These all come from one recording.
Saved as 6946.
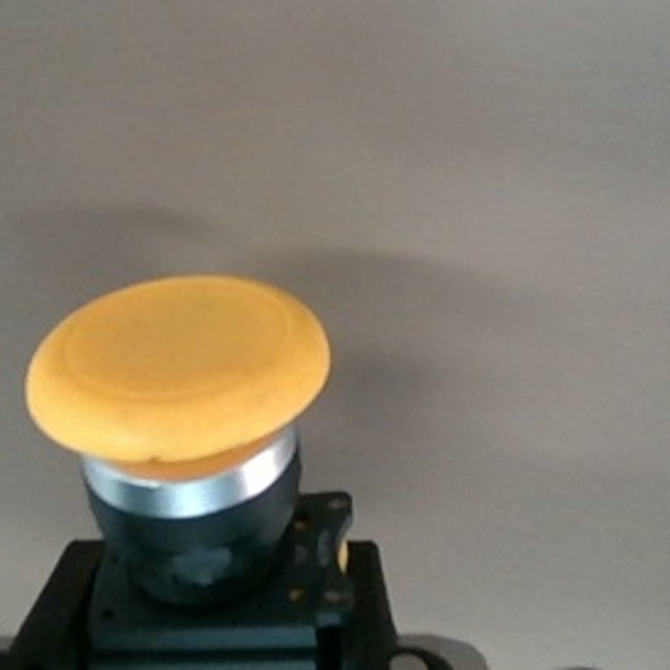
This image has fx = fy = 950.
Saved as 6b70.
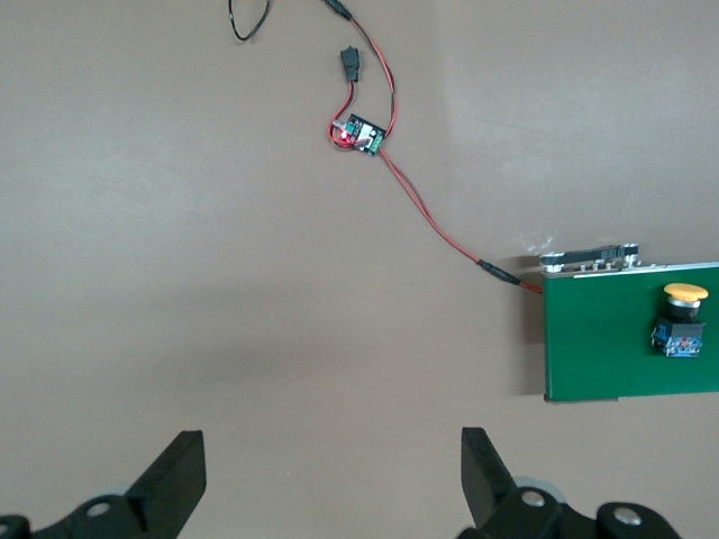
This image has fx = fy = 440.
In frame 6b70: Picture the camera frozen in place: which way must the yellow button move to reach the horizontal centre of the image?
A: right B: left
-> B: left
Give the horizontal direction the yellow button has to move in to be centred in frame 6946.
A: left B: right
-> B: right
